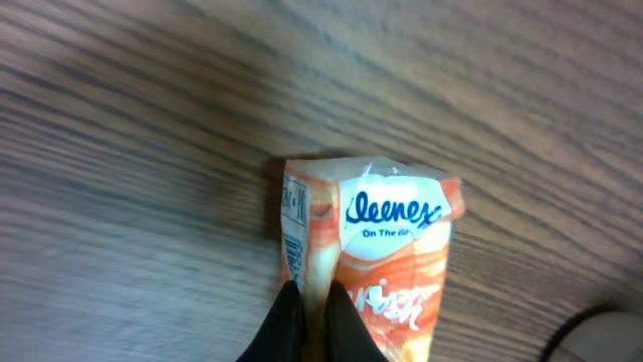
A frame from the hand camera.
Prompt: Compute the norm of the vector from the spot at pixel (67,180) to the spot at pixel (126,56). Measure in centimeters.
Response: 4.0cm.

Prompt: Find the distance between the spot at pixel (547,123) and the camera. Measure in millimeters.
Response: 126mm.

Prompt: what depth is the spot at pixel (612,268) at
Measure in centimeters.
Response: 15.4cm.

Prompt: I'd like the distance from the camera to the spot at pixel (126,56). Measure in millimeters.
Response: 91mm.

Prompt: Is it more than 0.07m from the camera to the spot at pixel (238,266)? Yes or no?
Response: Yes.

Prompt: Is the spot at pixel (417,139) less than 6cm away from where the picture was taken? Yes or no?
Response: No.

